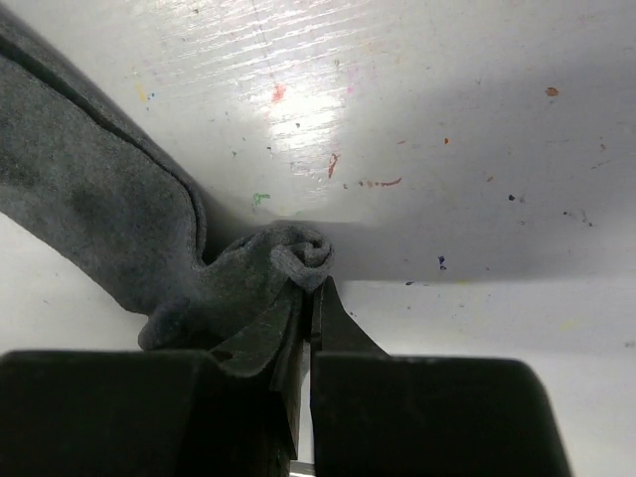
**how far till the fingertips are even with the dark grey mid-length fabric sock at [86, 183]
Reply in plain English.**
Something like 2.8cm.

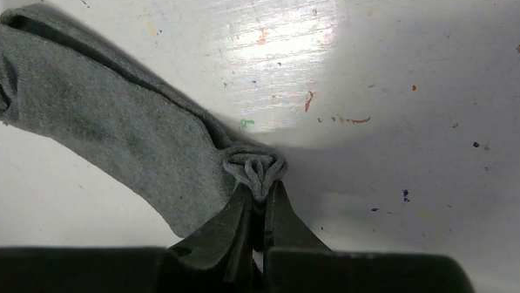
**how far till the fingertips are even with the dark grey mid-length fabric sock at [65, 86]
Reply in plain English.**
Something like 4.5cm.

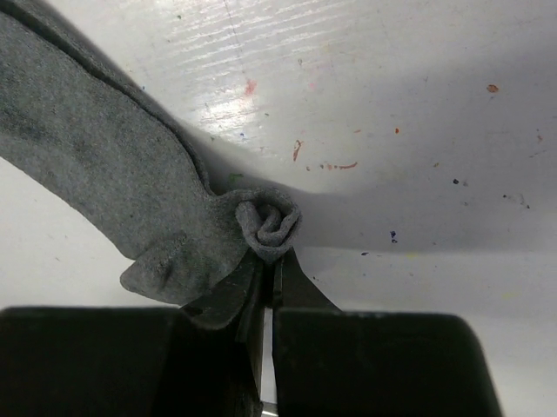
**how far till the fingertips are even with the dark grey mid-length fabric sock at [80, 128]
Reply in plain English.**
Something like 3.5cm.

